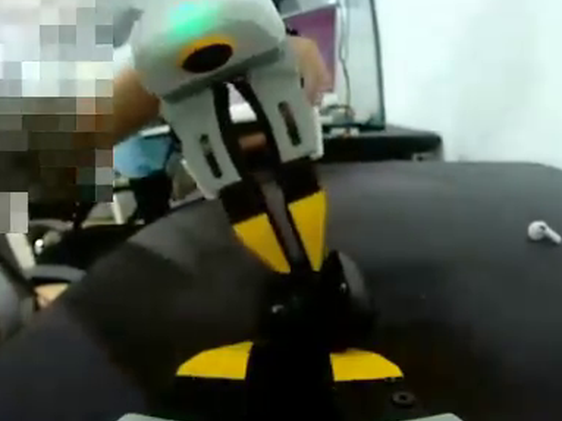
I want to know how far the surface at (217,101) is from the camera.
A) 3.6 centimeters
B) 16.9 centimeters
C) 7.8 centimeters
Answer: B
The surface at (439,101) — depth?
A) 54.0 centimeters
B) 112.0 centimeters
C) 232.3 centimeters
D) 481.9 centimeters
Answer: B
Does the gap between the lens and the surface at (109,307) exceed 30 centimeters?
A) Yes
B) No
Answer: B
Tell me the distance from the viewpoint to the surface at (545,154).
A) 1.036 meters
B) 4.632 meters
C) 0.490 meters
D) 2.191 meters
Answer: C
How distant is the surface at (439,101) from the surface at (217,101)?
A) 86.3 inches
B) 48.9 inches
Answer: B
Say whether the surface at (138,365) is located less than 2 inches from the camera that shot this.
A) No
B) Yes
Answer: A
